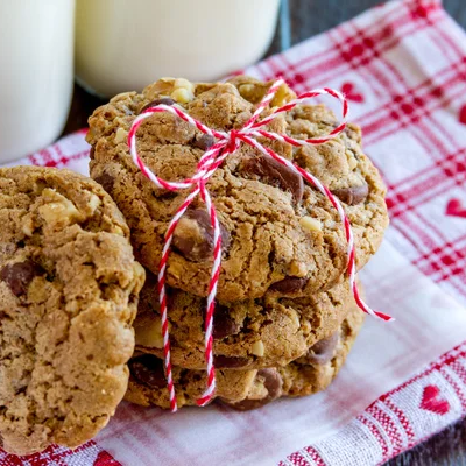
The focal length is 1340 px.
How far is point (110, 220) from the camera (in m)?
0.336
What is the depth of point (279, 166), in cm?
35.8
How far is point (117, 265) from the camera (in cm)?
32.7
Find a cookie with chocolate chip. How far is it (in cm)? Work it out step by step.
Pixel: (240, 191)
Endpoints: (86, 138), (380, 240)
Apparent span = sqrt((380 - 86)**2 + (240 - 138)**2) = 311 px
Real span ~ 8.2 cm
Distance = focal length * real span / apparent span = 1340 * 8.2 / 311 = 35.3 cm
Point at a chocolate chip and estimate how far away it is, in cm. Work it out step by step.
Pixel: (274, 175)
Endpoints: (242, 160), (302, 189)
Apparent span = sqrt((302 - 242)**2 + (189 - 160)**2) = 67 px
Real span ~ 1.8 cm
Distance = focal length * real span / apparent span = 1340 * 1.8 / 67 = 36.0 cm
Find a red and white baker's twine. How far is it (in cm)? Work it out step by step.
Pixel: (200, 191)
Endpoints: (175, 410), (275, 82)
Apparent span = sqrt((275 - 175)**2 + (410 - 82)**2) = 343 px
Real span ~ 9.1 cm
Distance = focal length * real span / apparent span = 1340 * 9.1 / 343 = 35.6 cm
